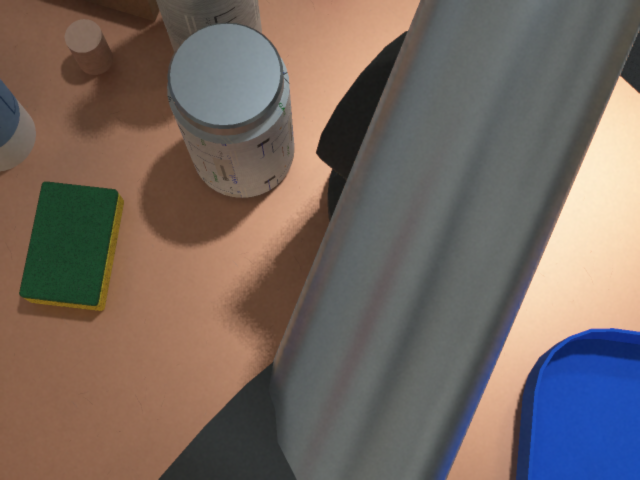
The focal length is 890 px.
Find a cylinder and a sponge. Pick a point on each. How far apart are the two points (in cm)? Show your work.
Cylinder: pixel (89, 46), depth ≈ 69.5 cm
Sponge: pixel (72, 246), depth ≈ 66.8 cm
Difference in the image plane ≈ 15.6 cm
Depth difference = 69.5 − 66.8 = 2.7 cm
Distance = √(difference in the image plane² + depth difference²) = √(15.6² + 2.7²) = 15.8 cm
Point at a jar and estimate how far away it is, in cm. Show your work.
Location: (233, 108)
Edge pixels: (174, 115), (290, 105)
Size in pixels = √((290 − 174)² + (115 − 105)²) = 116 px
Real size ≈ 7.8 cm
Depth = focal length × real size ÷ size in pixels = 890 × 7.8 ÷ 116 = 59.8 cm
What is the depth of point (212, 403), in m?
0.664
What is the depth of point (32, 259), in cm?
66.5
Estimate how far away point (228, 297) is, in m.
0.685
